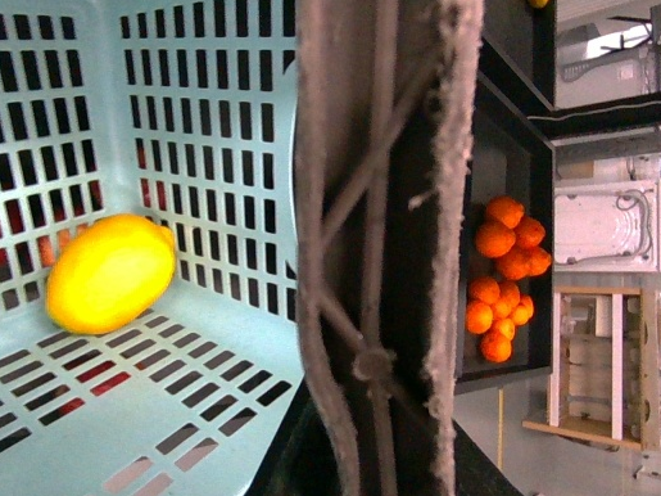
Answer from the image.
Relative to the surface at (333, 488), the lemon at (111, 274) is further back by 10.3 cm.
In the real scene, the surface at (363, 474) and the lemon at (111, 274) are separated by 12.8 cm, point to point.
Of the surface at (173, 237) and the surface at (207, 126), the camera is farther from the surface at (173, 237).
